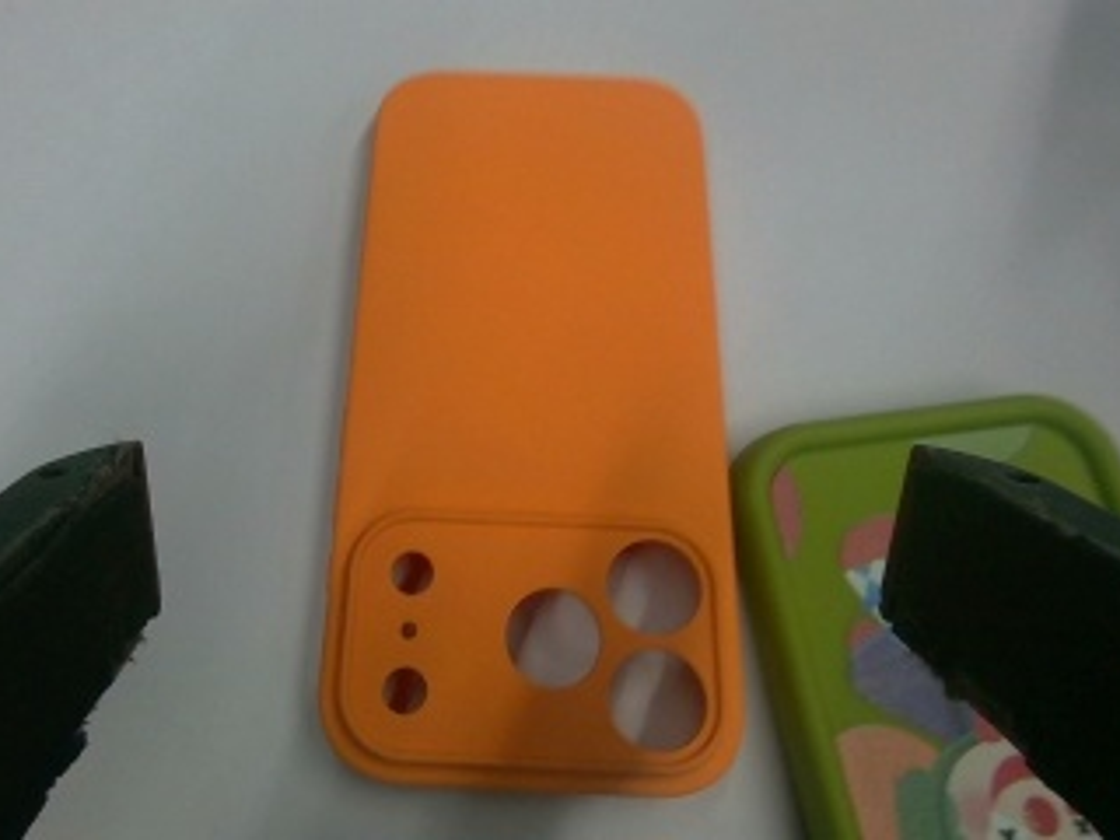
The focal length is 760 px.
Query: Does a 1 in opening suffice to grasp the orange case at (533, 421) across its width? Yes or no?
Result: No
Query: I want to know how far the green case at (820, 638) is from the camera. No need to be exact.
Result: ~5 in
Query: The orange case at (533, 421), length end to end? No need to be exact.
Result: ~6 in
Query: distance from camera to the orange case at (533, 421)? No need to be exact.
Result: ~6 in
